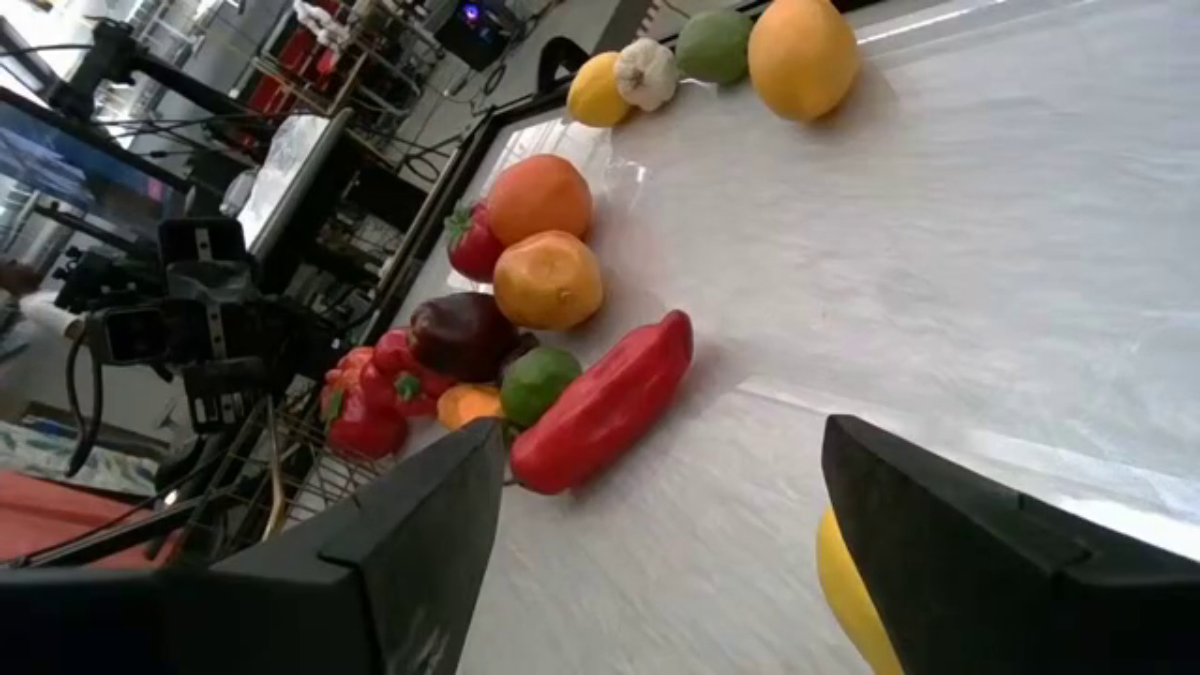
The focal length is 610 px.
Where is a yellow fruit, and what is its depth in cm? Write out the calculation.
Position in the image: (801, 38)
Endpoints: (749, 60), (857, 60)
Span in the image = 857 - 749 = 108 px
Real span ≈ 5.2 cm
Distance = focal length × real span / span in the image = 610 × 5.2 / 108 = 29.4 cm
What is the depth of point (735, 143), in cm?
36.8
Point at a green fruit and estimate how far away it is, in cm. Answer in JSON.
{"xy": [715, 38], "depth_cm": 37.8}
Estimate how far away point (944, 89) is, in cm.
26.6
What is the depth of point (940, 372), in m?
0.21
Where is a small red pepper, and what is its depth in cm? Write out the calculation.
Position in the image: (610, 405)
Endpoints: (524, 485), (691, 331)
Span in the image = √((691 - 524)² + (485 - 331)²) = 227 px
Real span ≈ 11.7 cm
Distance = focal length × real span / span in the image = 610 × 11.7 / 227 = 31.4 cm
